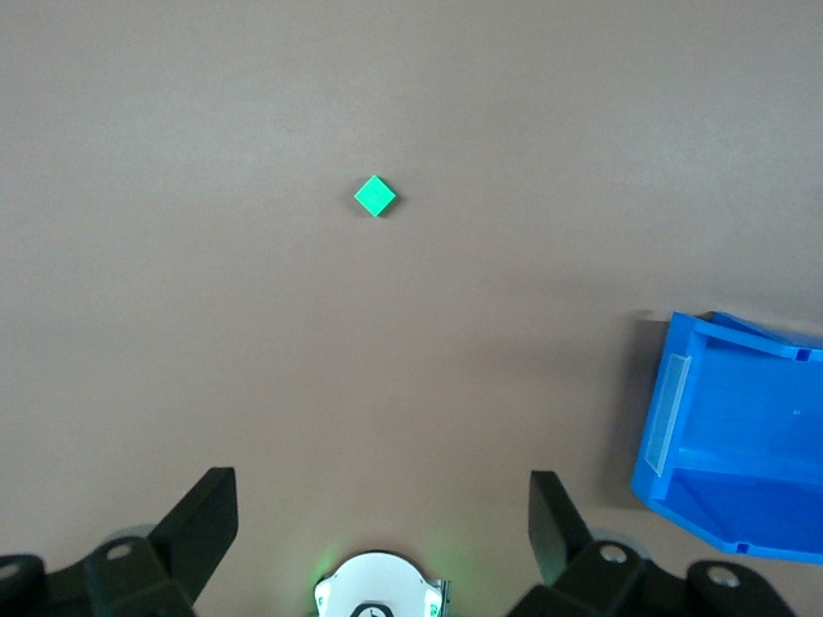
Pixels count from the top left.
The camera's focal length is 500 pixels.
Input: Tell me the width of the green cube at pixel column 376, row 196 in the real world. Measure in inches. Format: JSON
Output: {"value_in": 1.4}
Input: Give me the depth of the green cube at pixel column 376, row 196. Measure in inches. Format: JSON
Output: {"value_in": 22.6}
